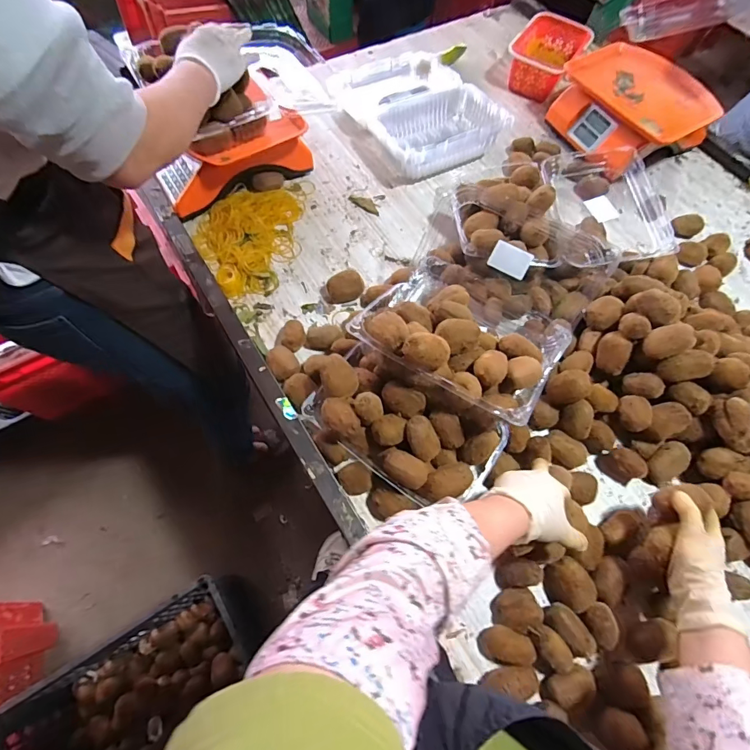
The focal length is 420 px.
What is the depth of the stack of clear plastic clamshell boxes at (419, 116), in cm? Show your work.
Endpoints: (364, 64), (472, 161)
True span: about 32.8 cm
Span in pixels = sqrt((472 - 364)^2 + (161 - 64)^2) = 145 px
Distance = focal length * true span / span in pixels = 420 * 32.8 / 145 = 95.0 cm
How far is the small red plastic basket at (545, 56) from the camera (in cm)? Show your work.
Endpoints: (571, 19), (511, 92)
True span: about 23.6 cm
Span in pixels = sqrt((571 - 511)^2 + (92 - 19)^2) = 94 px
Distance = focal length * true span / span in pixels = 420 * 23.6 / 94 = 105.4 cm
